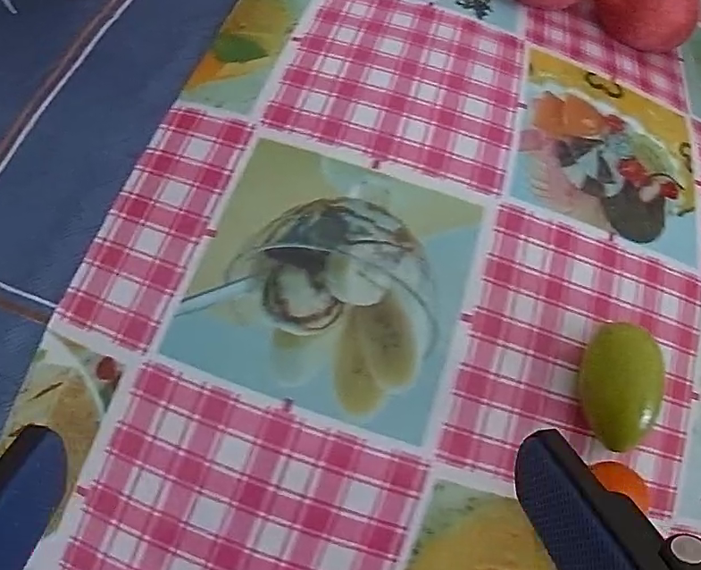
Operator: Which is further into the scene, the surface at (407, 296) or the surface at (97, 527)?
Robot: The surface at (407, 296).
Operator: Camera distance of the surface at (509, 349)? Use millimetres.
Robot: Around 229mm.
Operator: Work out which of the surface at (229, 22) and the surface at (22, 155) is closer to the camera.
Robot: The surface at (22, 155).
Operator: Estimate how far from the lens the surface at (179, 521) is. Use millimetres.
Robot: Around 190mm.
Operator: Find the distance between the surface at (97, 527) and the surface at (229, 22). Use millimetres.
Robot: Around 271mm.
